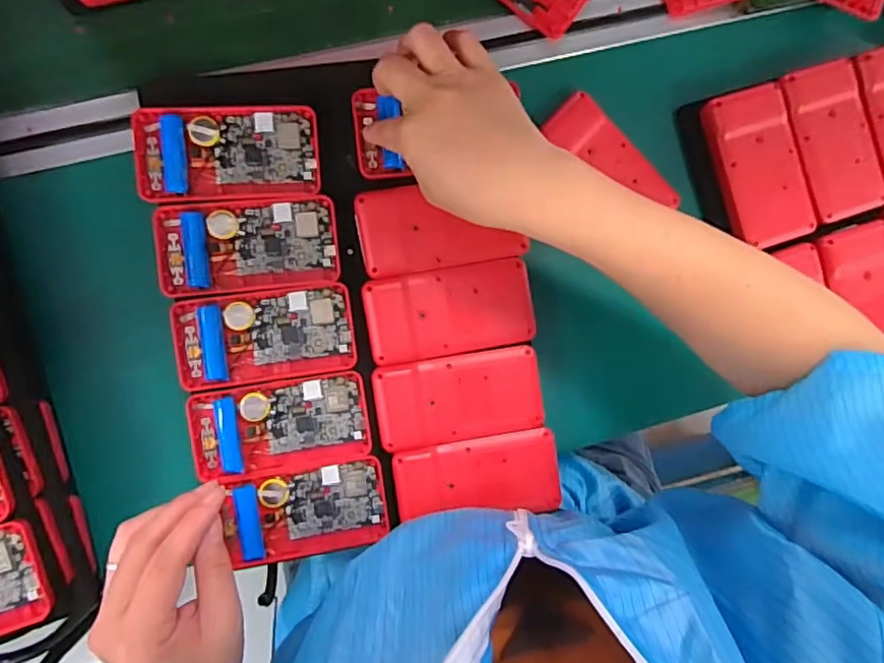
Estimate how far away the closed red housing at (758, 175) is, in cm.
47.0
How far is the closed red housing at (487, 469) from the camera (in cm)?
43.5
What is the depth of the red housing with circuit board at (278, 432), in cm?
41.9
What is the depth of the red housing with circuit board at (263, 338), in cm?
41.7
